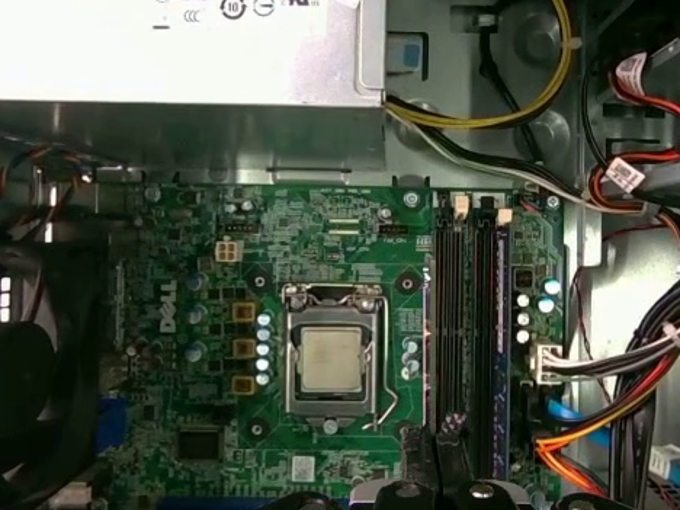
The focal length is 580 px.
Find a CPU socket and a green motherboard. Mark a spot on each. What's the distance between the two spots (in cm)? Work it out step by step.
CPU socket: at (336, 321), depth: about 28.7 cm
Green motherboard: at (281, 327), depth: about 29.1 cm
Gap across the image: about 2.9 cm
Depth gap = 29.1 - 28.7 = 0.4 cm
Total distance = sqrt(gap across the image^2 + depth gap^2) = sqrt(2.9^2 + 0.4^2) = 2.9 cm
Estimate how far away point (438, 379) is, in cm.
29.0
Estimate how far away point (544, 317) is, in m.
0.291
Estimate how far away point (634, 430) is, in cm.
24.3
